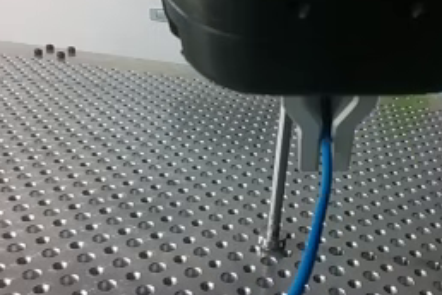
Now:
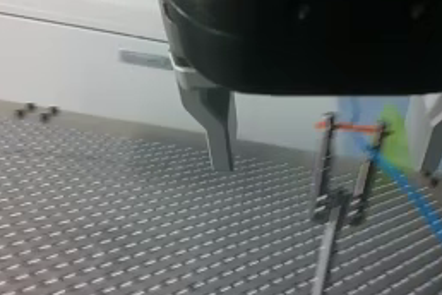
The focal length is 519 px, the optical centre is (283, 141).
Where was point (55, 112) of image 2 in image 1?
[73, 51]
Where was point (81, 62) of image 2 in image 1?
[112, 21]
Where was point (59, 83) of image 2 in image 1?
[93, 43]
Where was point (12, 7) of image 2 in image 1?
out of view
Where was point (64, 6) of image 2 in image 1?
out of view
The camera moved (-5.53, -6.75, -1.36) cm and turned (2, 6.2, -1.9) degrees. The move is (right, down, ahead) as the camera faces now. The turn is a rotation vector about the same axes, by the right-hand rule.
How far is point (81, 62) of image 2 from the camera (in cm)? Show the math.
In image 1: (112, 21)
Lens distortion: small
Corrected for the turn = (112, 21) rotated by (-2, -6.2, 1.9) degrees = (53, 29)
Parallax in y = 29 − 62 = -33 px
Pixels from centre = 29 − 141 = -112 px
Depth = (focal length × move down − pixels from centre × move ahead) / parallax = (519 × (-6.75) − (-112) × (-1.36)) / (-33) = (-3503.25 − 152.32) / (-33) = -3655.57 / (-33) = 110.8 cm
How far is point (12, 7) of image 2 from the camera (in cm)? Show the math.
In image 1: out of view, so can't triangulate
Depth by eye ≈ 110.6 cm
